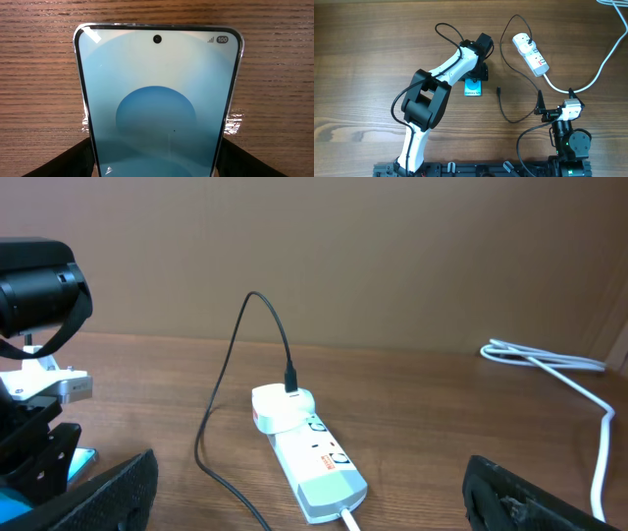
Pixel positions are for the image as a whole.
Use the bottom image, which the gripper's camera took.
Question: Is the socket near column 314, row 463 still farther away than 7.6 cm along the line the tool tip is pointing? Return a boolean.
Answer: True

